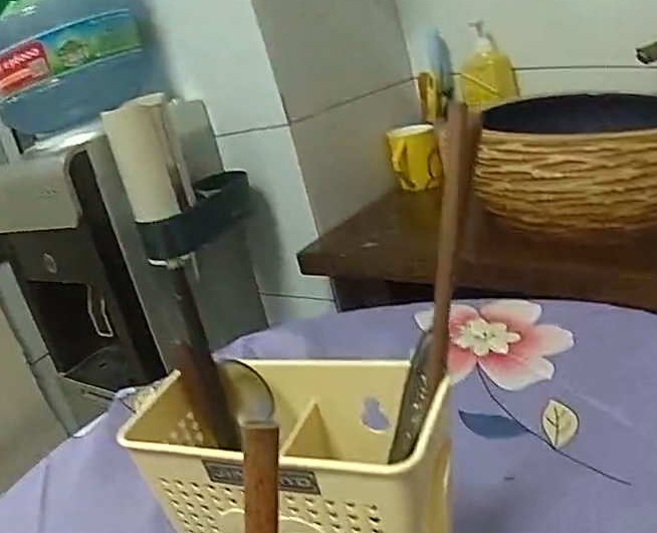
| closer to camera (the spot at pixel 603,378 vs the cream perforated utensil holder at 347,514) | The cream perforated utensil holder at 347,514 |
